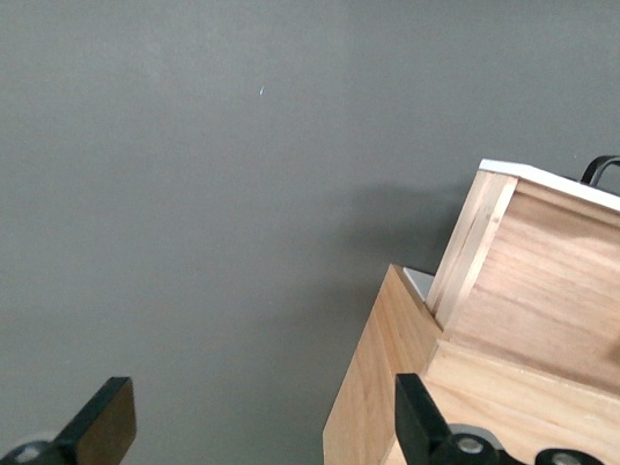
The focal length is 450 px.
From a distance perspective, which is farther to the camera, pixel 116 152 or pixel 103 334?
pixel 103 334

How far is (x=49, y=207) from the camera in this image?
20.55 inches

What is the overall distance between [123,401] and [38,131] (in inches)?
18.60

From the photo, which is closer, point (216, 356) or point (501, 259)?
point (501, 259)

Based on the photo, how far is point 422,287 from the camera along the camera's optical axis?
1.601 feet

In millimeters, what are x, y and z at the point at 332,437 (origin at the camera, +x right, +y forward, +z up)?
(27, 543, -250)

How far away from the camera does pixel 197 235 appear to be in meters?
0.531

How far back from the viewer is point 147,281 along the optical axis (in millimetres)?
544

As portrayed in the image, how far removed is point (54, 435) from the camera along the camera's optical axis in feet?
1.985

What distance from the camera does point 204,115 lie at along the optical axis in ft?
1.637

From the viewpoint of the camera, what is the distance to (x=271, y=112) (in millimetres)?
499

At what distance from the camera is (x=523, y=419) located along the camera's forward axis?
0.356m

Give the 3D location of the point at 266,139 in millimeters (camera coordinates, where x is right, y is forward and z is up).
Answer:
(-49, 506, 105)

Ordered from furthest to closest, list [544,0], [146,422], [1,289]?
1. [146,422]
2. [1,289]
3. [544,0]

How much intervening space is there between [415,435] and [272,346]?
0.456 metres

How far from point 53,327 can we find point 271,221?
314 mm

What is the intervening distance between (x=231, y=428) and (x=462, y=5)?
581mm
